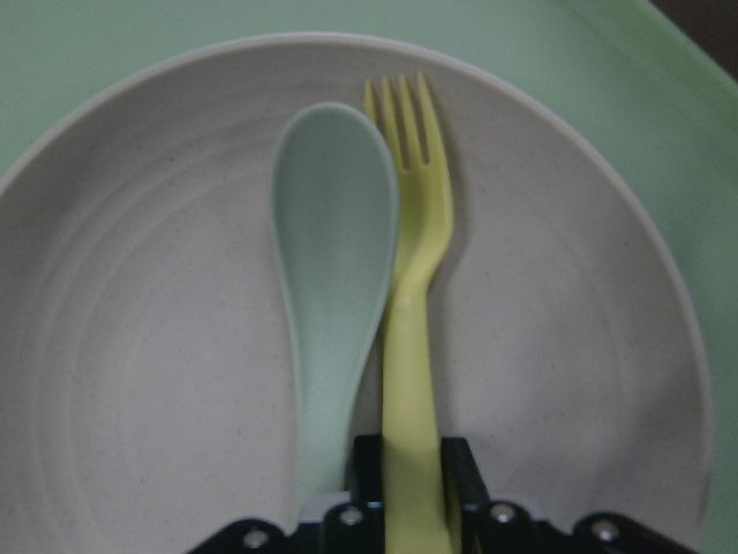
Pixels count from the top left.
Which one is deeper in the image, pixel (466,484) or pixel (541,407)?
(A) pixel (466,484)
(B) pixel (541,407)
(B)
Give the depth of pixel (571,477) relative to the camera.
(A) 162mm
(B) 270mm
(A)
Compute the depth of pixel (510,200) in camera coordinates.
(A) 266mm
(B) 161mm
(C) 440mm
(B)
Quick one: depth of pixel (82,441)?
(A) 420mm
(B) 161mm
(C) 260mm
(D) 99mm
(B)
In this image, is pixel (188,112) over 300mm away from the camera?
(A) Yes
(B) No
(B)
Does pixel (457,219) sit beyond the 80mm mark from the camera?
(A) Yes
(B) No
(A)
